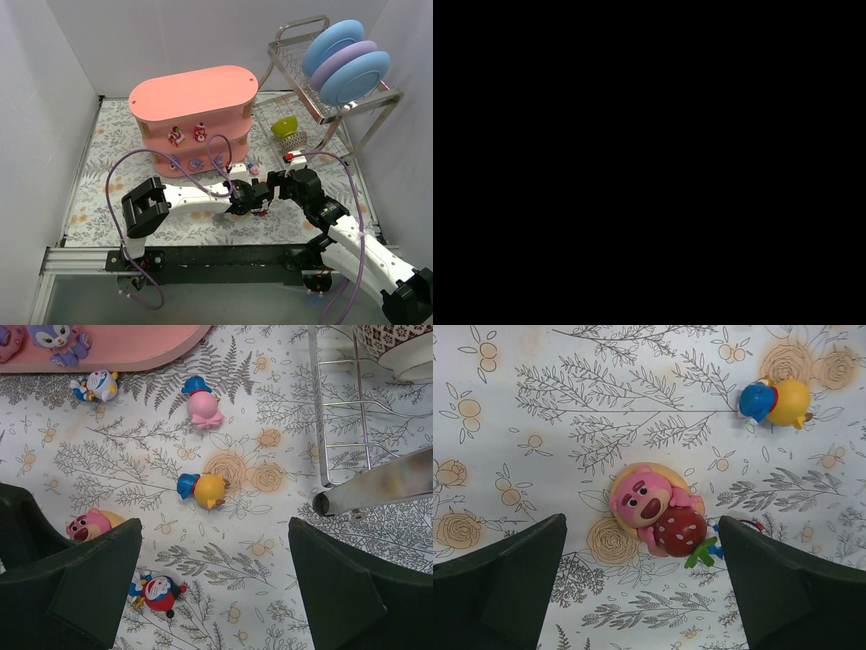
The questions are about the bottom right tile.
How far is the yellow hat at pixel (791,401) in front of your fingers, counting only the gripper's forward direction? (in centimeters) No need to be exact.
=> To be level with the yellow hat at pixel (791,401), the gripper must still advance 7 centimetres.
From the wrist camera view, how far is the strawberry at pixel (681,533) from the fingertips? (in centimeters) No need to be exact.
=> The gap between the jaw tips and the strawberry at pixel (681,533) is about 2 centimetres.
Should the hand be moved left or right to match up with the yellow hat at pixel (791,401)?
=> To line up with the yellow hat at pixel (791,401), the gripper must shift right.
